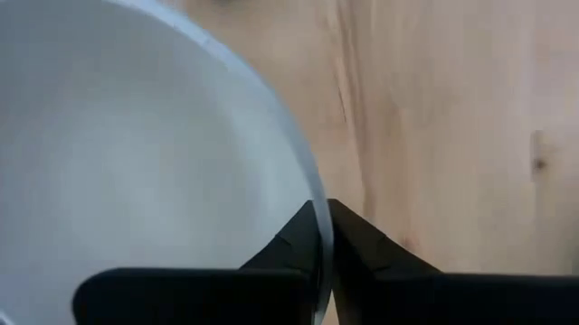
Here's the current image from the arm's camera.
Figure out whether the point at (434, 259) or the smaller white bowl at pixel (136, 162) is nearer the camera. Reply in plain English.
Answer:
Going with the smaller white bowl at pixel (136, 162).
Can you tell me which is farther away, the point at (56, 29) or the point at (203, 273)? Reply in plain English.
Answer:
I'd go with the point at (56, 29).
How far from the point at (376, 93) is the smaller white bowl at pixel (136, 162), in metres? Reply in plain English.
Answer:
~0.195 metres
How far into the scene is the point at (39, 85), counting from the camera, in metres? Reply in plain English.
Answer:
It's 0.113 metres away.
I'd like the distance from the camera to the point at (376, 93). I need it in metres. Reply in plain English.
Answer:
Approximately 0.248 metres.
For the point at (288, 249) and the point at (515, 129), which is farther from the camera? Reply in plain English.
Answer:
The more distant is the point at (515, 129).
Report the point-to-point distance between the point at (515, 129) and the point at (39, 85). I need it in metres. Reply in plain English.
Answer:
That's roughly 0.315 metres.
I'm wondering how far the point at (56, 29) is from the point at (203, 273). I need it in metres. Reply in plain English.
Answer:
Around 0.119 metres, point to point.
